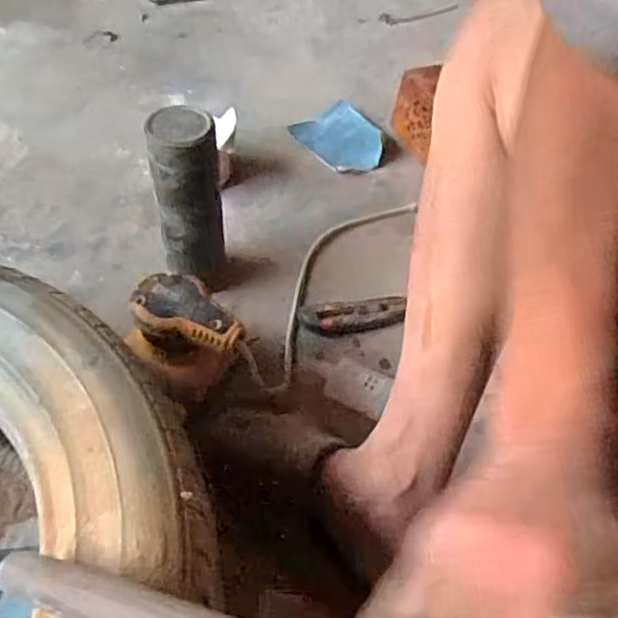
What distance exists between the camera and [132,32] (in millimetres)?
1158

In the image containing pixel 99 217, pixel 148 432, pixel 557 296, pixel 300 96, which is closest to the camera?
pixel 557 296

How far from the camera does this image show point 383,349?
74.3 cm

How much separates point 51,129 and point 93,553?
28.08 inches

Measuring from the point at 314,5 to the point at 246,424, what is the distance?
92.8cm

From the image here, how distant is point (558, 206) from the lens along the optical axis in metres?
0.339

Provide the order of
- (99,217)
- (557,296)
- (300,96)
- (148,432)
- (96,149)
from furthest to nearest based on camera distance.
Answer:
(300,96), (96,149), (99,217), (148,432), (557,296)

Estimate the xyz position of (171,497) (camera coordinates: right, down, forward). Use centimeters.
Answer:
(-8.5, 11.7, 41.6)

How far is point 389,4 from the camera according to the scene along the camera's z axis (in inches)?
50.57

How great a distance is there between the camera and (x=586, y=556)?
0.277 m

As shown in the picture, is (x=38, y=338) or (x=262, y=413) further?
(x=262, y=413)

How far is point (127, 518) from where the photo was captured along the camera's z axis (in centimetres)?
40.1

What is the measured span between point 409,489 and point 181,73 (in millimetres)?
815

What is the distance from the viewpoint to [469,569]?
0.284 m

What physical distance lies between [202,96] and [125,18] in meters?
0.242

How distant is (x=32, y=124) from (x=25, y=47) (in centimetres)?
18.9

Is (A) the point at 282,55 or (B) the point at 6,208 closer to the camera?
(B) the point at 6,208

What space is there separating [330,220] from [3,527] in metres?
0.519

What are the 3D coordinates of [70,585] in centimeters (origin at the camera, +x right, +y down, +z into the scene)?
(-12.3, 14.3, 34.6)

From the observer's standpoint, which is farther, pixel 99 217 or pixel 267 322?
pixel 99 217

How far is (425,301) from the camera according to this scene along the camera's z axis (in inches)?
20.04

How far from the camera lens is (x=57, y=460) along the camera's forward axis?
1.410 feet

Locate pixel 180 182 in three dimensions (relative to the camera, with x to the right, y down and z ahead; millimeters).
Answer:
(-126, -123, 663)
